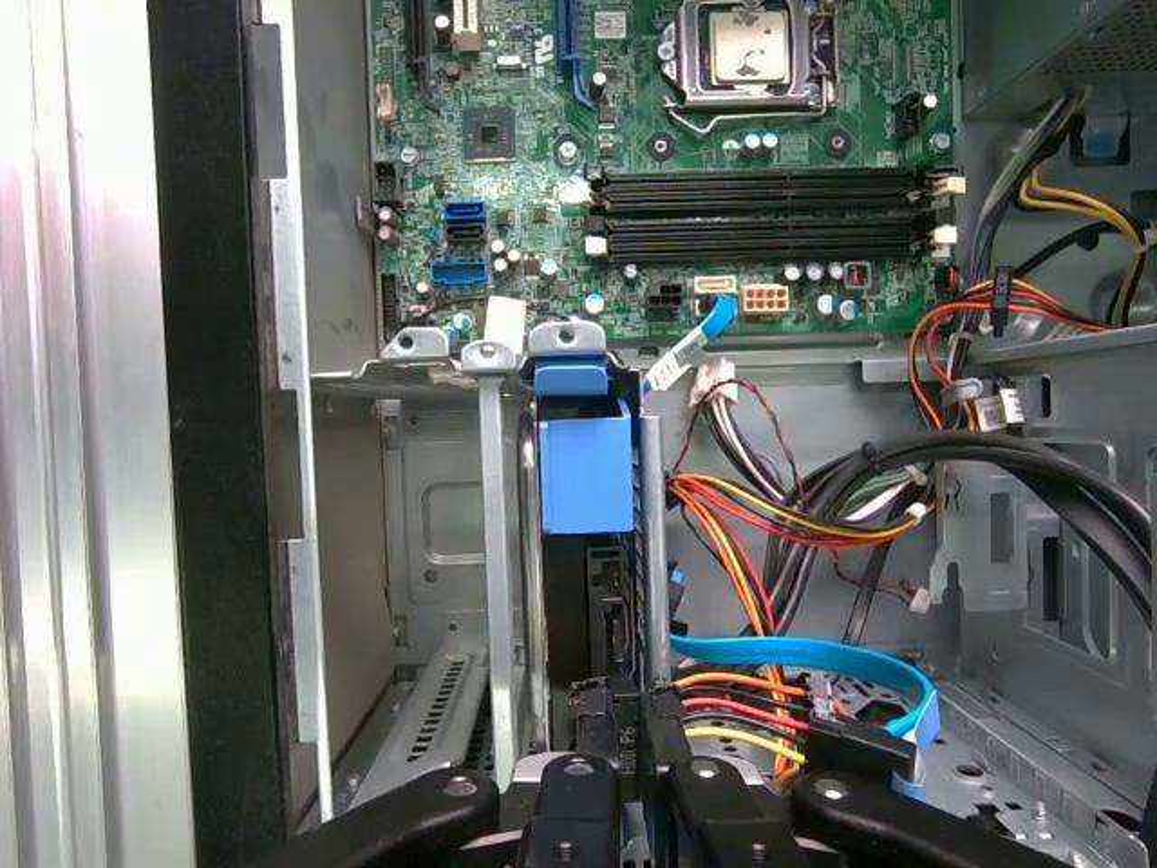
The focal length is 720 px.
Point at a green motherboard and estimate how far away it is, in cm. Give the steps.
Position in the image: (519, 103)
Edge pixels: (376, 170), (935, 170)
Size in the image = 935 - 376 = 559 px
Actual size ≈ 23.3 cm
Depth = focal length × actual size / size in the image = 720 × 23.3 / 559 = 30.0 cm
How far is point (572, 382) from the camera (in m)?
0.160
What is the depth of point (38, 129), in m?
0.314
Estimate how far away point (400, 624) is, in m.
0.320
